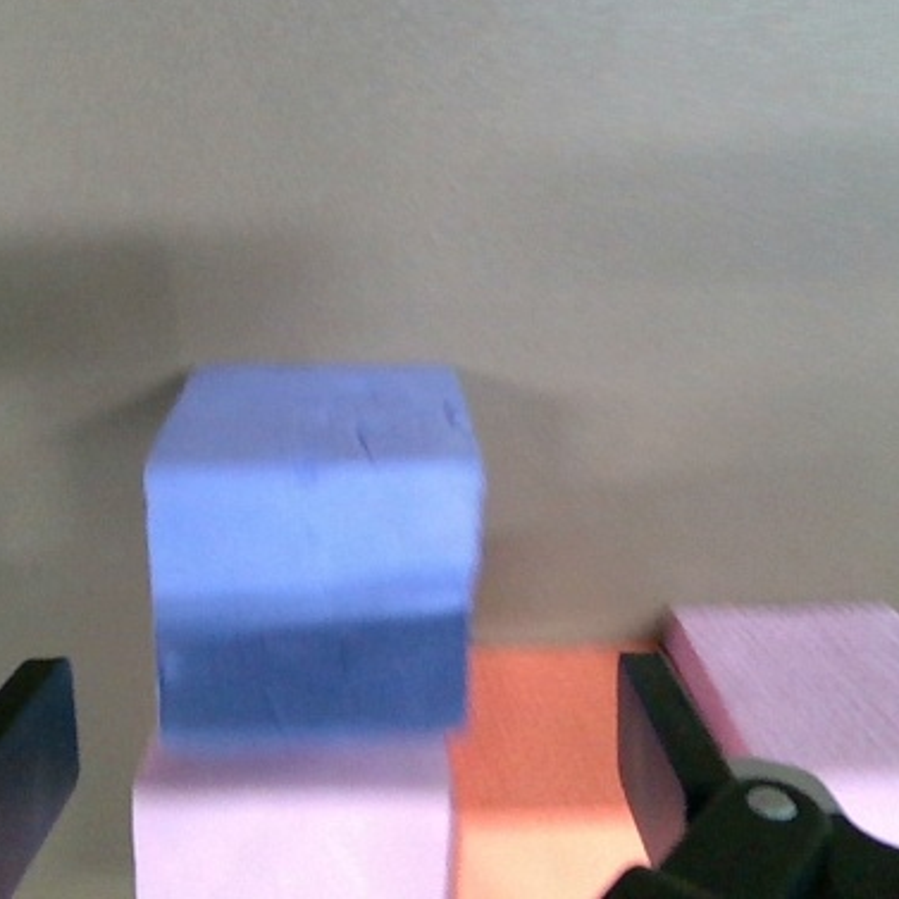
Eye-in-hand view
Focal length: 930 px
**Question:** Which side of the orange block @ column 544, row 826, left or right, should a spoon go if it must sit between the orange block @ column 544, row 826 and the tabled pink block @ column 344, row 821 in the picture?
**Answer:** left

**Question:** If the orange block @ column 544, row 826 slides left in the image, does the sideways gap between it and the tabled pink block @ column 344, row 821 get smaller?
**Answer:** yes

